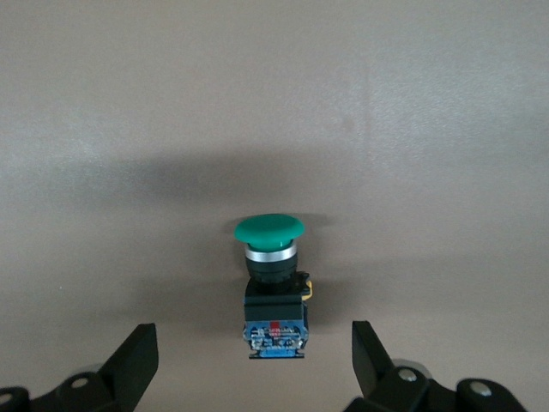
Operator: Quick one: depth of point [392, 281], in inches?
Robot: 8.0 inches
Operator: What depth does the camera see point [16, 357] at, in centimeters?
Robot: 22.9 centimeters
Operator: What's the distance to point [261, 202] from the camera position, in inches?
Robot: 7.8 inches
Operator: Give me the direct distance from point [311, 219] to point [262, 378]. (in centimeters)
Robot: 11.3 centimeters
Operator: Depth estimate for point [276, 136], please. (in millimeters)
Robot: 191 millimeters
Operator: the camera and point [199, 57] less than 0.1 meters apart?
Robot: no
